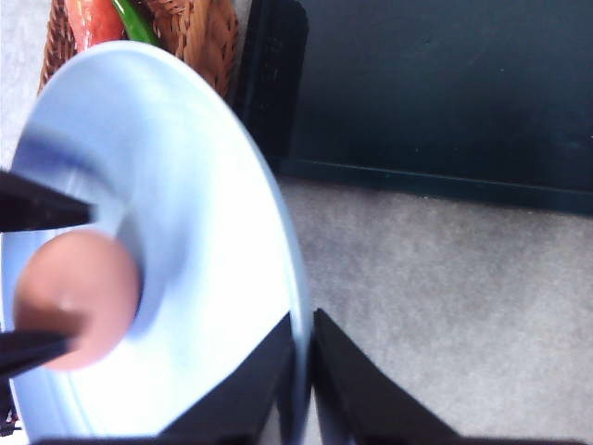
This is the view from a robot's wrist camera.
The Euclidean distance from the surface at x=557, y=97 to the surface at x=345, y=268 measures 13.5 cm.
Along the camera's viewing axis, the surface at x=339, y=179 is 25.0 cm out.
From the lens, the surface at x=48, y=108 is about 17.2 cm away.
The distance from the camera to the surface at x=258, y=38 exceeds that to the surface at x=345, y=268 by 5.1 cm.
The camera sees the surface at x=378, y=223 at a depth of 23.7 cm.
